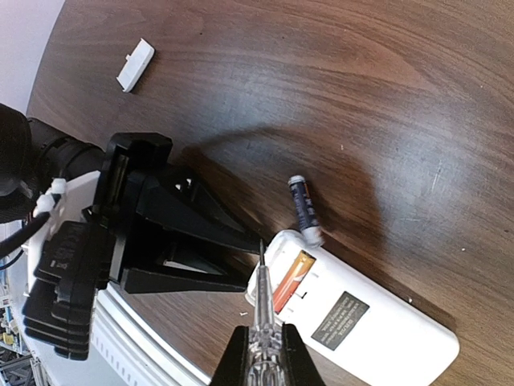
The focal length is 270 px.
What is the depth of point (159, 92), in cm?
21.3
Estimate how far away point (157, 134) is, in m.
0.167
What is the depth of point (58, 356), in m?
0.365
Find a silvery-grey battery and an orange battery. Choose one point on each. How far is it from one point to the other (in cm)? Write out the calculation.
Silvery-grey battery: at (307, 221), depth ≈ 14.4 cm
Orange battery: at (303, 261), depth ≈ 14.7 cm
Offset across the image ≈ 2.3 cm
Depth offset = 14.7 − 14.4 = 0.3 cm
Distance = √(offset across the image² + depth offset²) = √(2.3² + 0.3²) = 2.3 cm
